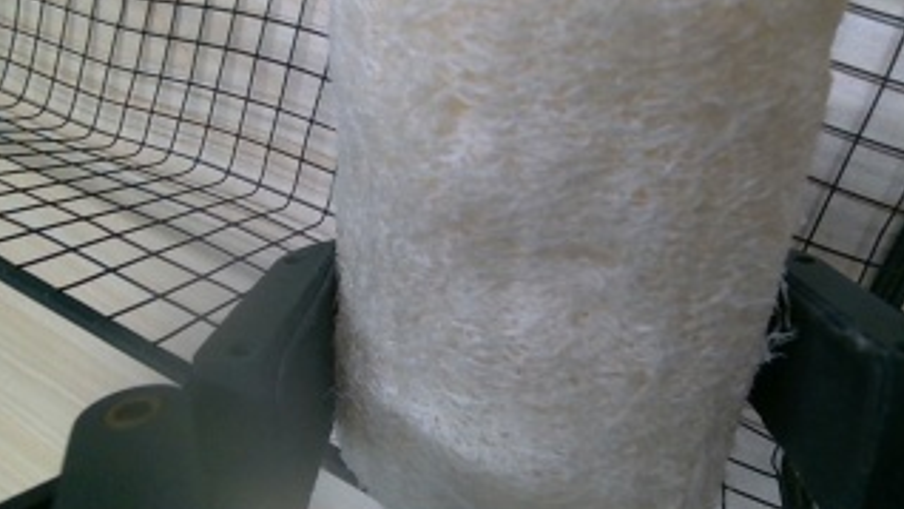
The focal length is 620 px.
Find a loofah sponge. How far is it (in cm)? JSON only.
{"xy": [575, 231], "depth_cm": 6.2}
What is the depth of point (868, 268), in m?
0.144
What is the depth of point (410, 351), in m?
0.072
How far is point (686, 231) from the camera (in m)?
0.062
